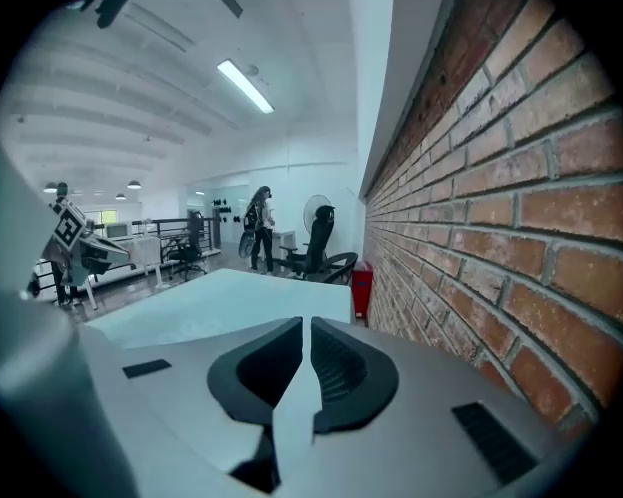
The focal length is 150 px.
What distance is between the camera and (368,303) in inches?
56.49

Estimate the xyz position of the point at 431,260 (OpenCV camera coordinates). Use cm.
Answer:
(34.9, 3.5, 37.5)

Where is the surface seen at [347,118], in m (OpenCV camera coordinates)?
(0.745, -2.656, 2.459)

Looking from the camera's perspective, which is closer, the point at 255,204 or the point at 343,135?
the point at 255,204

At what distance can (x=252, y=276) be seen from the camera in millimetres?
621

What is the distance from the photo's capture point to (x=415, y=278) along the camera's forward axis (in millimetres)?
472

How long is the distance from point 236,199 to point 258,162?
5.086 feet

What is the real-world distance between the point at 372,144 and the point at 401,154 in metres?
0.179

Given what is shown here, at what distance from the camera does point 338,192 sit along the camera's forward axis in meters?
2.829

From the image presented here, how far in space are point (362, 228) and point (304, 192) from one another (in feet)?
4.518

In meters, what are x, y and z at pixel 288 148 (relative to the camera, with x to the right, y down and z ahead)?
(-0.494, -2.178, 2.891)

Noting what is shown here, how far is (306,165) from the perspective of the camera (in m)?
2.880

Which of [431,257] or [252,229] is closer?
[431,257]

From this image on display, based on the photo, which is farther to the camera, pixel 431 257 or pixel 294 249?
pixel 294 249

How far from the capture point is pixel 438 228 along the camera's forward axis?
0.344 m

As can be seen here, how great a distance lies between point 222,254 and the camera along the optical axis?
403.1 cm

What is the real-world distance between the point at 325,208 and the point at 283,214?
67.80 inches

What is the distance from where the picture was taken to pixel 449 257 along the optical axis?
28.8cm

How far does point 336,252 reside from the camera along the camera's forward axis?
3054mm

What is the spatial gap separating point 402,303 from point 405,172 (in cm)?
58.8

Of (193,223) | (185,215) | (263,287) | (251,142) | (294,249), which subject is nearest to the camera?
(263,287)

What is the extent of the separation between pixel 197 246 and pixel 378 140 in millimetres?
2965

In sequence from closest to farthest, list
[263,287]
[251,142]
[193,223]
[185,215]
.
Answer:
[263,287]
[193,223]
[251,142]
[185,215]
